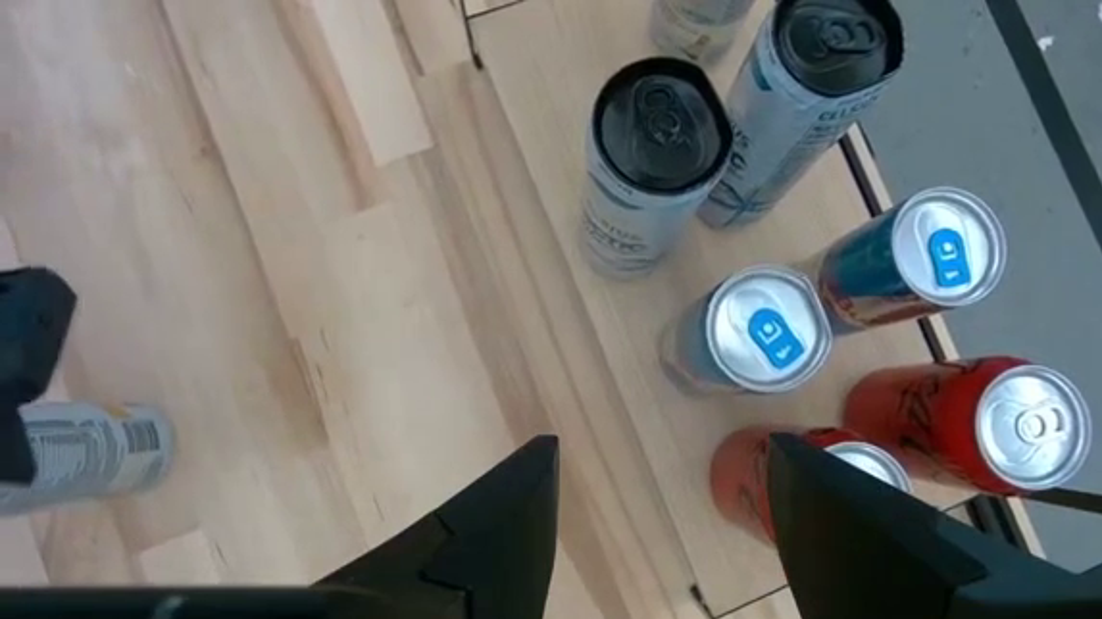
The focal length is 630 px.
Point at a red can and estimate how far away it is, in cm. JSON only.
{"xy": [981, 420], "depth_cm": 27.2}
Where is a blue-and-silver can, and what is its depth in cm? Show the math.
Pixel: (908, 268)
Endpoints: (885, 213), (934, 311)
Size in pixels = sqrt((934 - 885)^2 + (311 - 213)^2) = 110 px
Actual size: about 4.8 cm
Depth = focal length * actual size / size in pixels = 630 * 4.8 / 110 = 27.5 cm
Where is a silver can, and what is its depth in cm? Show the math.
Pixel: (745, 343)
Endpoints: (713, 290), (781, 391)
Size in pixels = sqrt((781 - 713)^2 + (391 - 290)^2) = 122 px
Actual size: about 5.0 cm
Depth = focal length * actual size / size in pixels = 630 * 5.0 / 122 = 25.8 cm
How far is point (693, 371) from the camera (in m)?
0.302
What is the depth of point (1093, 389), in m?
1.340
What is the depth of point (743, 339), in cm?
25.5
